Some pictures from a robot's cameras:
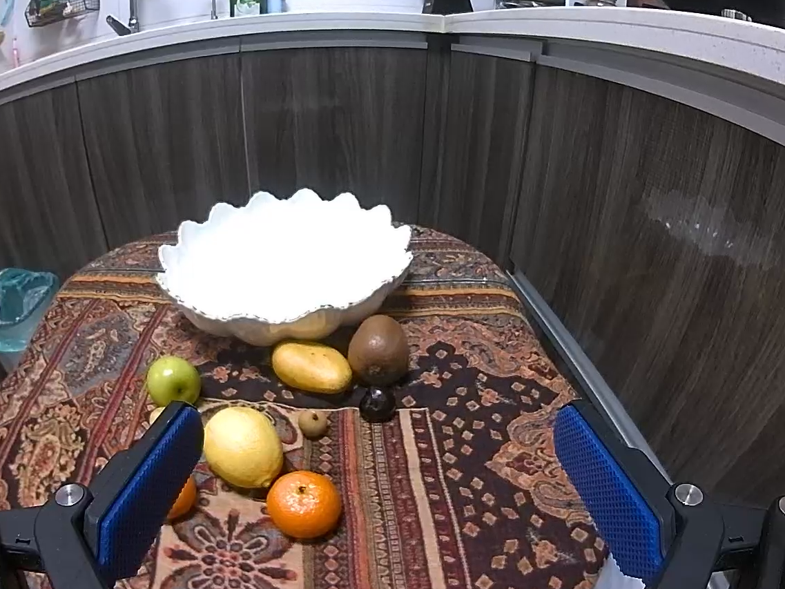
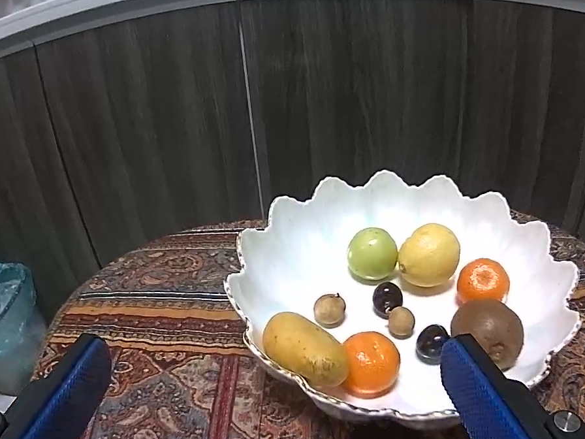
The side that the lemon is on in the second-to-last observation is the left.
